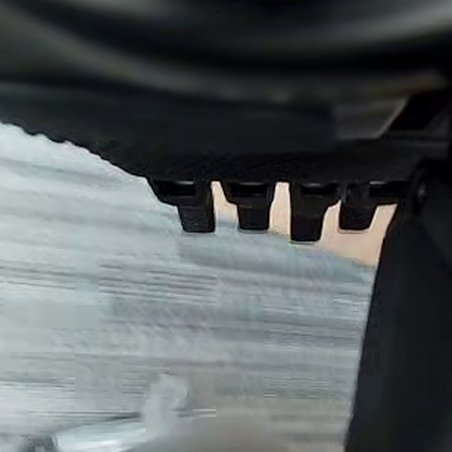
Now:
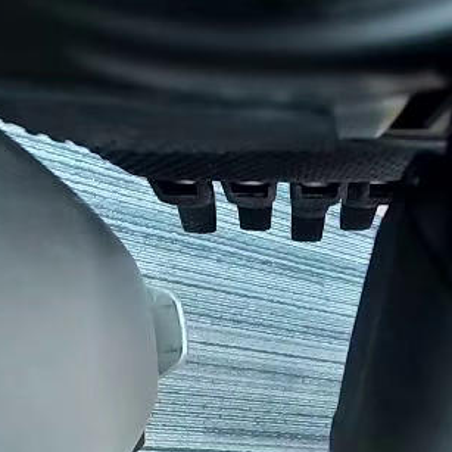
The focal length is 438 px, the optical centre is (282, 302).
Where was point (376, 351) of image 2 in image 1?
on the gripper
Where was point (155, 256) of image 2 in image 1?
[227, 349]
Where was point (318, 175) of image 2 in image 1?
on the gripper
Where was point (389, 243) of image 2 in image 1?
on the gripper
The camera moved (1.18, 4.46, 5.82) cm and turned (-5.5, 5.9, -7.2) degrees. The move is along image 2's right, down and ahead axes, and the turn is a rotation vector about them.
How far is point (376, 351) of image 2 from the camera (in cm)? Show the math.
Same point in image 1: it moves with the camera, so can't triangulate
Estimated depth ≈ 5.5 cm
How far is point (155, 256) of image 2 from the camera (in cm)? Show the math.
Same point in image 1: (227, 349)
Lens distortion: small
Corrected for the turn = (227, 349) rotated by (5.5, -5.9, 7.2) degrees = (178, 297)
Disparity in y = 297 - 256 = 41 px
Pixels from centre = 297 - 302 = -5 px
Depth = (focal length * move down - pixels from centre * move ahead) / disparity = (438 * 4.46 - (-5) * 5.82) / 41 = (1953.48 - (-29.1)) / 41 = 1982.58 / 41 = 48.4 cm
